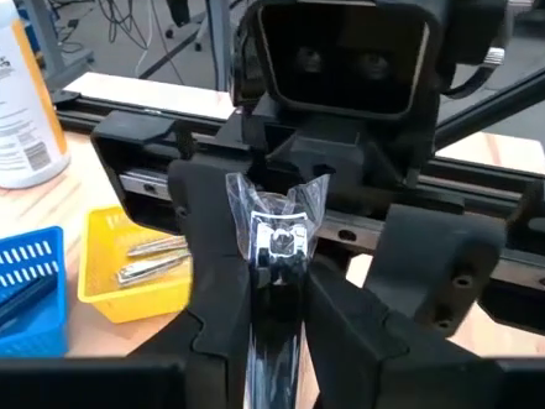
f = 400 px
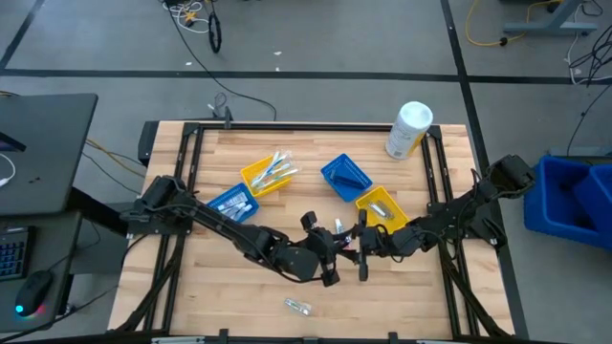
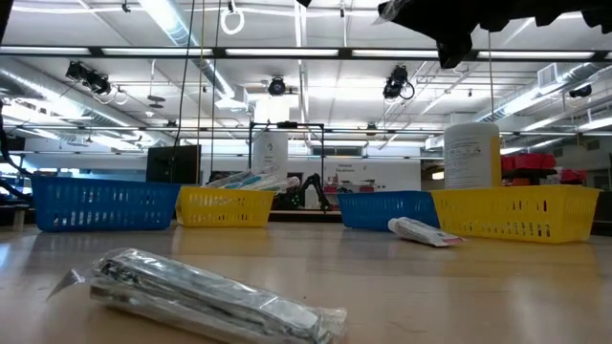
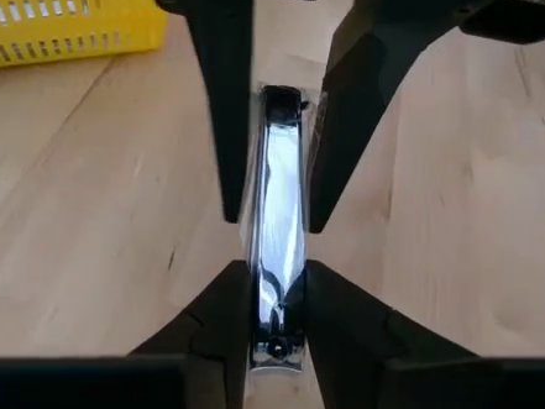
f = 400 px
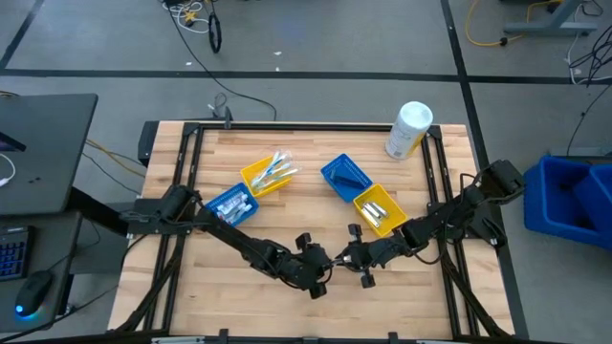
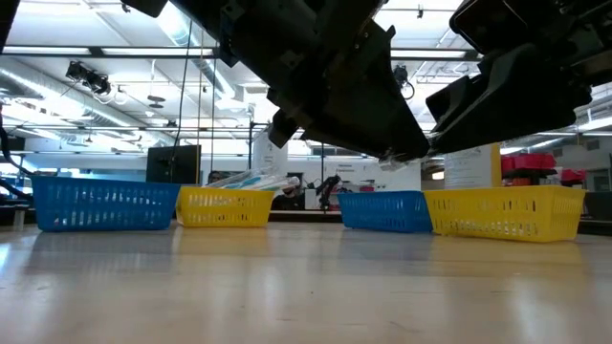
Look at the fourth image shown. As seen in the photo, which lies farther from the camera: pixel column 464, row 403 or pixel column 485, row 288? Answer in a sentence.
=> Pixel column 485, row 288 is farther.
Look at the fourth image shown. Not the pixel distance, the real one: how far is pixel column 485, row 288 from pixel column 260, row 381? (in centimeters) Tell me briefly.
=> Roughly 11.9 cm.
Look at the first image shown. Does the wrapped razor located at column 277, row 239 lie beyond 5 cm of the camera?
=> yes
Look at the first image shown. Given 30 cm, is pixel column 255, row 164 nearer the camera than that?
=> yes
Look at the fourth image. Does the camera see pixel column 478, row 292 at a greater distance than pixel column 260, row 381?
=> yes
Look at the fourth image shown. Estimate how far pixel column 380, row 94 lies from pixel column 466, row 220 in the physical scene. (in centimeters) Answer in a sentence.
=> The distance is about 14.4 cm.
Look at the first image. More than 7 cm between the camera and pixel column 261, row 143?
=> yes
